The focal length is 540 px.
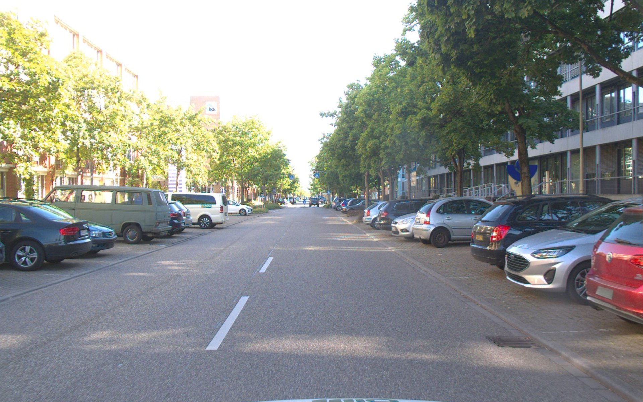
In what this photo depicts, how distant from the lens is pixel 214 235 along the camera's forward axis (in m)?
23.7

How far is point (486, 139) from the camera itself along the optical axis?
34.0 m

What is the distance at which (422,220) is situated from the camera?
57.5 feet

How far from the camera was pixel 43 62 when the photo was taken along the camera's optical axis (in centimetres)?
1967

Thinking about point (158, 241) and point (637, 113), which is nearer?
point (158, 241)

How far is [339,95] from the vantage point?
154ft

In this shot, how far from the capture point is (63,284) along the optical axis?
1053cm

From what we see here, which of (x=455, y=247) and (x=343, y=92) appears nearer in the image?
(x=455, y=247)

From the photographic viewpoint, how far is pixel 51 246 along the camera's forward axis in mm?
11812

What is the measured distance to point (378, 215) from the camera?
23010 millimetres

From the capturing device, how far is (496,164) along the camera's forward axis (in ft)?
170

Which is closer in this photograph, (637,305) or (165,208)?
(637,305)

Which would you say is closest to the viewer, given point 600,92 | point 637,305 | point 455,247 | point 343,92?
point 637,305

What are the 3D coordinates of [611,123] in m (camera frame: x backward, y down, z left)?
(-31.49, -4.15, -16.57)

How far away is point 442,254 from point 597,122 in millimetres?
23896

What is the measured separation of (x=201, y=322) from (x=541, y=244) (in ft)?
16.1

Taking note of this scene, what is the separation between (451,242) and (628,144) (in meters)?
20.1

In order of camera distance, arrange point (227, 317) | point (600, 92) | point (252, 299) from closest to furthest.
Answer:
1. point (227, 317)
2. point (252, 299)
3. point (600, 92)

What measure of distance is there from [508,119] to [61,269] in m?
20.2

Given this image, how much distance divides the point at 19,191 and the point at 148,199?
1746 cm

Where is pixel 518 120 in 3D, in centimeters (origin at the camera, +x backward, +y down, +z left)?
(-2318, -315, -820)

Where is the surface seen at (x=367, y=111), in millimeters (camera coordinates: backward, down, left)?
(-30848, -4710, -2333)

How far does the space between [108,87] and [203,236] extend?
1127 centimetres
